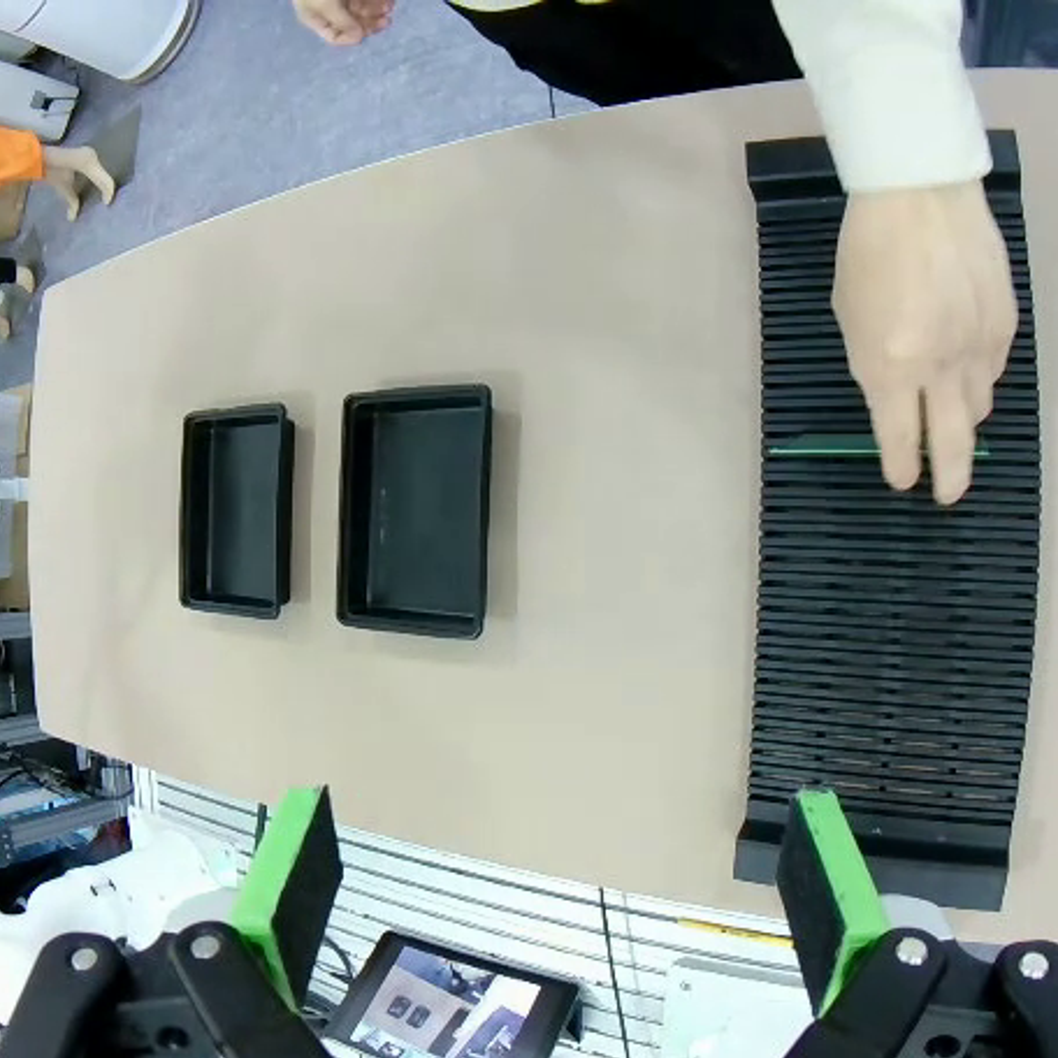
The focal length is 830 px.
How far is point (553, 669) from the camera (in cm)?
61.6
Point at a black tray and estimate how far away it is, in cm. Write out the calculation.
Position in the image: (416, 446)
Edge pixels: (410, 631), (418, 387)
Size in pixels = √((418 - 410)² + (631 - 387)²) = 244 px
True size ≈ 18.9 cm
Distance from the camera = focal length · true size / size in pixels = 830 · 18.9 / 244 = 64.3 cm
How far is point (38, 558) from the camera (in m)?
0.946
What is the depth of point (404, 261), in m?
0.659
